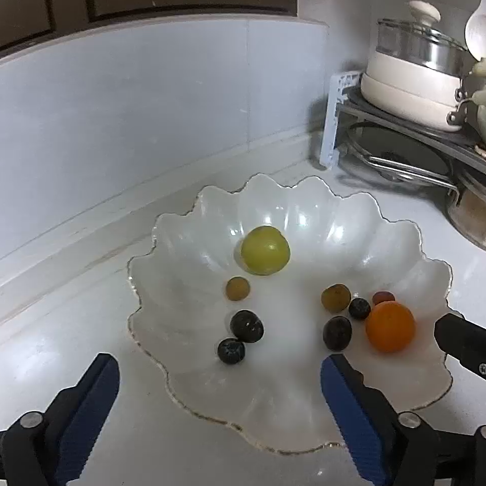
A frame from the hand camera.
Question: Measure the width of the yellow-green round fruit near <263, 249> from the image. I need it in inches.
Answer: 1.8

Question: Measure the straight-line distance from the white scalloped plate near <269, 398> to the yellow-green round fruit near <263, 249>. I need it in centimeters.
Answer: 13.1

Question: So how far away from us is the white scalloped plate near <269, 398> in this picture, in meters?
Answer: 0.226

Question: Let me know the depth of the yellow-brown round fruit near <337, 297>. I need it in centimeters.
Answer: 26.8

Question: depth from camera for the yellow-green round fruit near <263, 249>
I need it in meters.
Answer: 0.281

